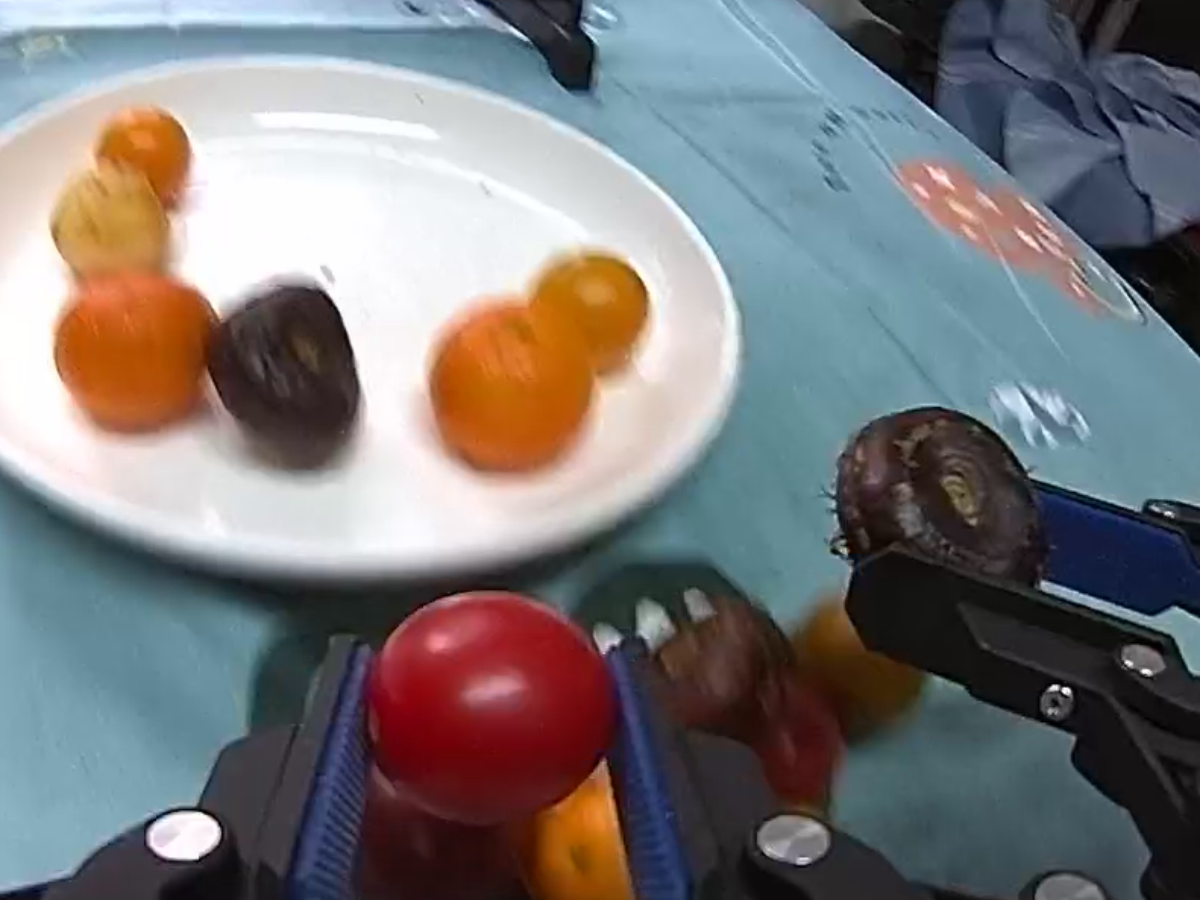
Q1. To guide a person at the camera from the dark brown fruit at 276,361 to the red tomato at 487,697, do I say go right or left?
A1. Right

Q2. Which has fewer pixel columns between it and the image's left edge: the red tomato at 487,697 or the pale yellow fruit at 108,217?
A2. The pale yellow fruit

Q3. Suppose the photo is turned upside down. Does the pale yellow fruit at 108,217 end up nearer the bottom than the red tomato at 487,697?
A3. Yes

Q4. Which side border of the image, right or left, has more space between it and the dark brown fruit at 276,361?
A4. Right

